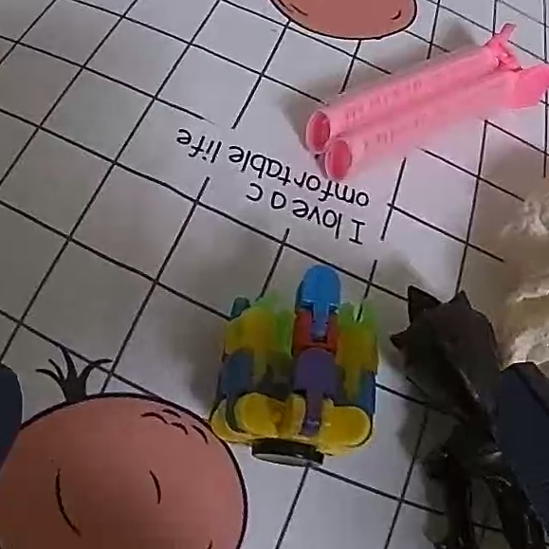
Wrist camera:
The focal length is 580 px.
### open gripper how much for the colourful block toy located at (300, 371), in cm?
3.6 cm

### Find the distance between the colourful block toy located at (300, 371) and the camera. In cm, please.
12.1 cm

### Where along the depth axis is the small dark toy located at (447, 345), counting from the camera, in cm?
14.1 cm

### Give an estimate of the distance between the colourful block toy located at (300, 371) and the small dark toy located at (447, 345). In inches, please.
1.7 in

